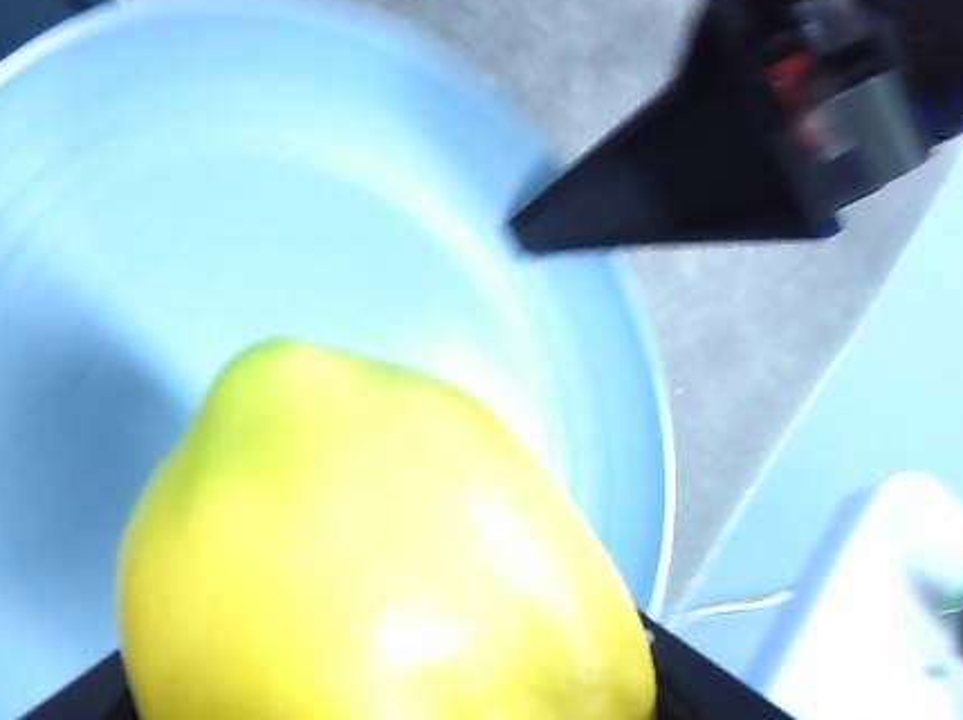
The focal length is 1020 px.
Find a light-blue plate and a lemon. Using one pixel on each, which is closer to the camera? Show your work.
Light-blue plate: at (198, 173), depth ≈ 25.0 cm
Lemon: at (389, 656), depth ≈ 9.2 cm
Depths: 9.2 < 25.0
Answer: lemon
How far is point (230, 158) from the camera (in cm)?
25.2
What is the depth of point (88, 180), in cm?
24.1
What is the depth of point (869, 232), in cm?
52.0
